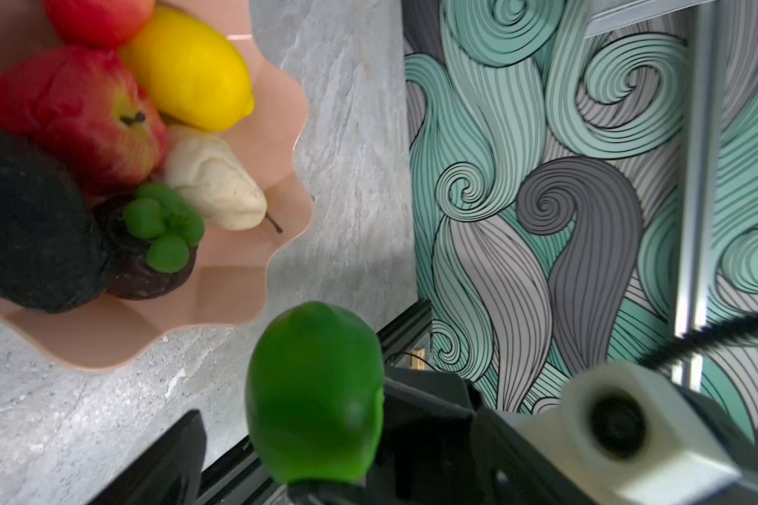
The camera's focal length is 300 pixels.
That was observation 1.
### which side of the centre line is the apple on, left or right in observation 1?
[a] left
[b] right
a

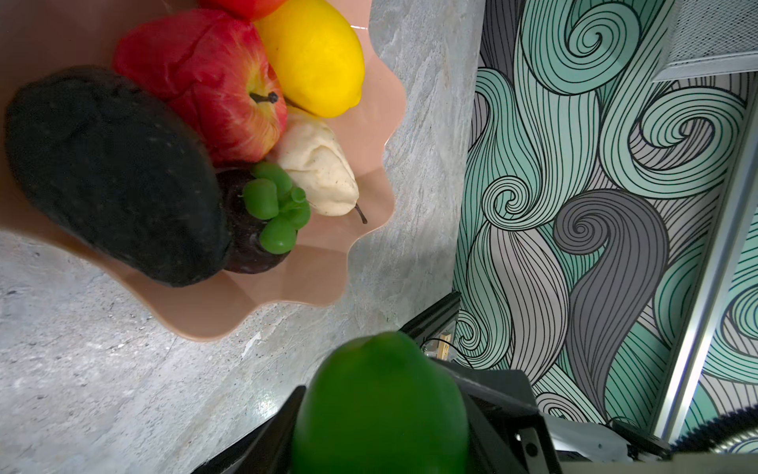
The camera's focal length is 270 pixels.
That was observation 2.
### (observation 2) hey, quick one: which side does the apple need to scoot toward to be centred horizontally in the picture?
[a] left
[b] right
b

